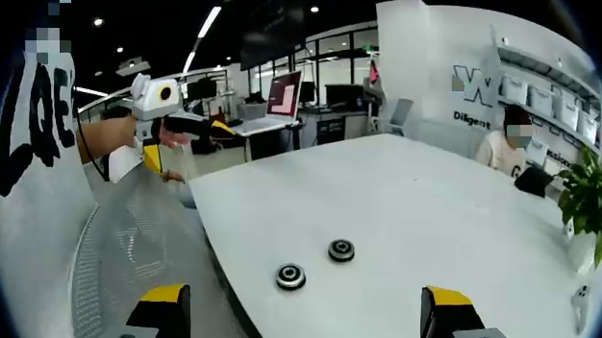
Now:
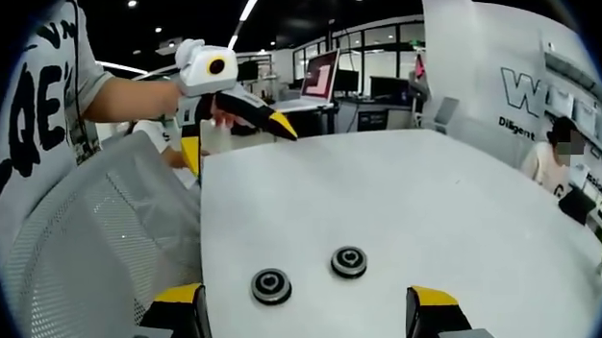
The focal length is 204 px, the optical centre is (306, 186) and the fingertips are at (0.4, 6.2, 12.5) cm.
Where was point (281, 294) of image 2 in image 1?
[299, 281]
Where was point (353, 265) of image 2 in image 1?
[345, 252]
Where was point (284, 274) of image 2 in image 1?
[299, 266]
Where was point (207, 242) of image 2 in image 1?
[220, 251]
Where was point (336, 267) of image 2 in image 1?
[332, 254]
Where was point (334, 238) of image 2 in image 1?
[325, 235]
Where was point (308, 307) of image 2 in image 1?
[320, 289]
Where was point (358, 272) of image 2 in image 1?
[349, 256]
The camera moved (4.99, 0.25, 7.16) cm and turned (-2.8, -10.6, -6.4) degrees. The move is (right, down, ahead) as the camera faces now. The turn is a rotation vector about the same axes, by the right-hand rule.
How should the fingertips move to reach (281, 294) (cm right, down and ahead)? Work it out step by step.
Match in image 1: (299, 281)
Lens distortion: large, but it has little effect on this depth
Corrected for the turn = (299, 281) rotated by (2.8, 10.6, 6.4) degrees = (327, 270)
Parallax in x = 327 − 281 = 46 px
Pixels from centre = 327 − 306 = 21 px
Depth = (focal length × move right − pixels from centre × move ahead) / parallax = (204 × 4.99 − 21 × 7.16) / 46 = (1017.96 − 150.36) / 46 = 867.6 / 46 = 18.9 cm
Right of the camera ≈ -2.6 cm
Down from the camera ≈ 11.2 cm
Offset = (right, down, depth) − fingertips = (-2.6, 11.2, 18.9) − (0.4, 6.2, 12.5) = (-3.0, 5.0, 6.4) cm
Between the fingers? no
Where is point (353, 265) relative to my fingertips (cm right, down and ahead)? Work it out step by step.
Match in image 1: (345, 252)
Lens distortion: small
Corrected for the turn = (345, 252) rotated by (2.8, 10.6, 6.4) degrees = (377, 250)
Parallax in x = 377 − 353 = 24 px
Pixels from centre = 377 − 306 = 71 px
Depth = (focal length × move right − pixels from centre × move ahead) / parallax = (204 × 4.99 − 71 × 7.16) / 24 = (1017.96 − 508.36) / 24 = 509.6 / 24 = 21.2 cm
Right of the camera ≈ 5.2 cm
Down from the camera ≈ 8.9 cm
Offset = (right, down, depth) − fingertips = (5.2, 8.9, 21.2) − (0.4, 6.2, 12.5) = (4.8, 2.7, 8.7) cm
Between the fingers? no
